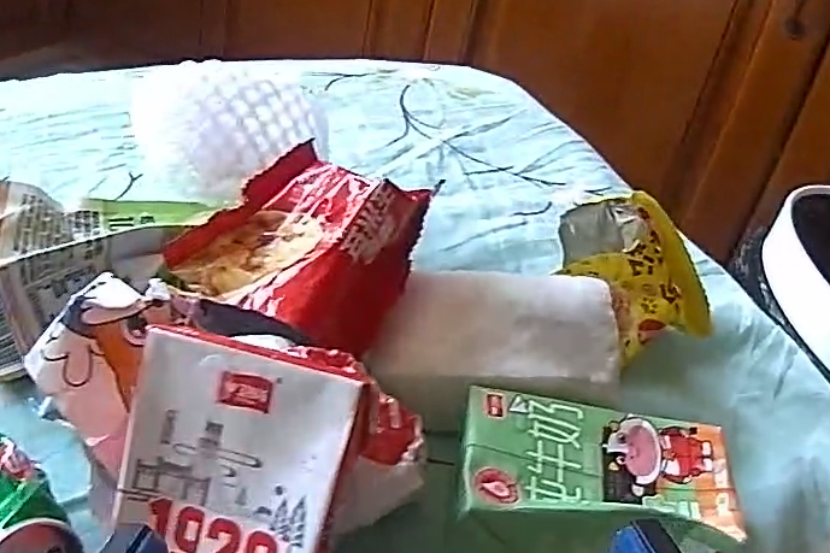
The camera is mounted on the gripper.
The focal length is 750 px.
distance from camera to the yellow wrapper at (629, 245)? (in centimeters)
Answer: 25.4 centimeters
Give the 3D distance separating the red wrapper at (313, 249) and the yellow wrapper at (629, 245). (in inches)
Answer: 4.6 inches
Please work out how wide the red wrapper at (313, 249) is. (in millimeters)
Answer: 60 millimeters
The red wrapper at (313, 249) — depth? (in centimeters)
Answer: 20.6 centimeters
